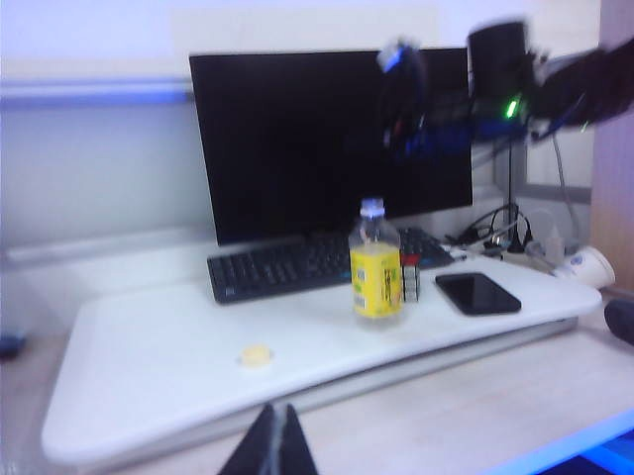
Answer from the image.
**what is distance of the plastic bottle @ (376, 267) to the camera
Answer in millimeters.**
571 millimeters

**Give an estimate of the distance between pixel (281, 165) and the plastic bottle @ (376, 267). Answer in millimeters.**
342 millimeters

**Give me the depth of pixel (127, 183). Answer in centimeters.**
83.7 centimeters

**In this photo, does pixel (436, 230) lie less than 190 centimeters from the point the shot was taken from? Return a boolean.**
True

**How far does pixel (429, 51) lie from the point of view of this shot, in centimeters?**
87.9 centimeters

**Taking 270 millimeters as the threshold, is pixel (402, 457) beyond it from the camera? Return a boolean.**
True

